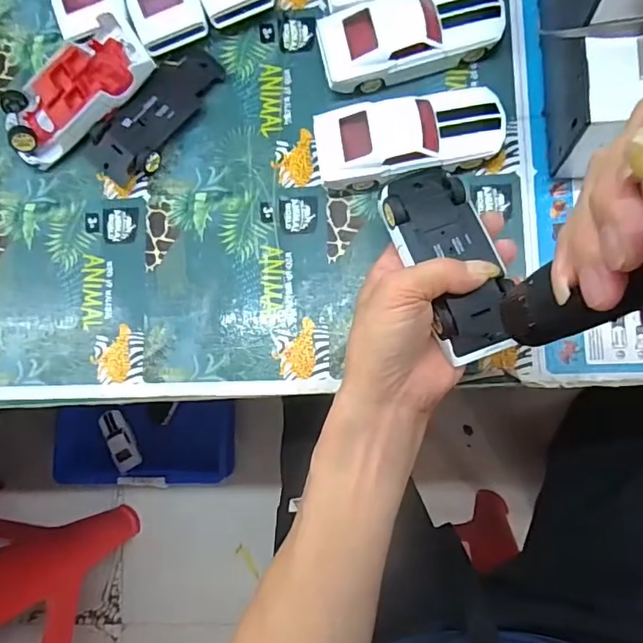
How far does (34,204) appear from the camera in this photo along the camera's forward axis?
428 mm

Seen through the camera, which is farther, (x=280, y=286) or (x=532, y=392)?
(x=532, y=392)

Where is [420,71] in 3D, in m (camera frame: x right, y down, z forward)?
(0.072, -0.181, 0.385)

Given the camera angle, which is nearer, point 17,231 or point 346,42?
point 346,42

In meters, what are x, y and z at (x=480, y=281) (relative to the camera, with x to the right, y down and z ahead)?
(0.094, -0.023, 0.307)

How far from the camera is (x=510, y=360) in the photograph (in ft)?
1.172

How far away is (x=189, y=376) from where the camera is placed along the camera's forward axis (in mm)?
390

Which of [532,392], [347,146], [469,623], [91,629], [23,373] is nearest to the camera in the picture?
[347,146]

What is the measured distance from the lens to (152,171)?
413 mm

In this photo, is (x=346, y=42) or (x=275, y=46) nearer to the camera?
(x=346, y=42)

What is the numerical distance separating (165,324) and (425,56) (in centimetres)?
26.9

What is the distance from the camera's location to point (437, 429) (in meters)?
1.066

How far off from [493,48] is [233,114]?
200 millimetres

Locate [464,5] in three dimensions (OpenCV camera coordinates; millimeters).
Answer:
(102, -224, 379)

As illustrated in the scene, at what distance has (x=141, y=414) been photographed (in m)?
1.149

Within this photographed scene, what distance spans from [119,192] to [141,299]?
0.283 feet

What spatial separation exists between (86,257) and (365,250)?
217 mm

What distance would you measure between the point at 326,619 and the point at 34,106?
0.433m

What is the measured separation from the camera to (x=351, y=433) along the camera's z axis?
0.305 m

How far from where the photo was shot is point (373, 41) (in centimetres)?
37.3

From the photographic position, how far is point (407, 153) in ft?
1.171

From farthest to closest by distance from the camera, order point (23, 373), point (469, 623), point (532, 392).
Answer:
point (532, 392) → point (469, 623) → point (23, 373)

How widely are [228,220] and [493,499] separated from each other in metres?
0.831
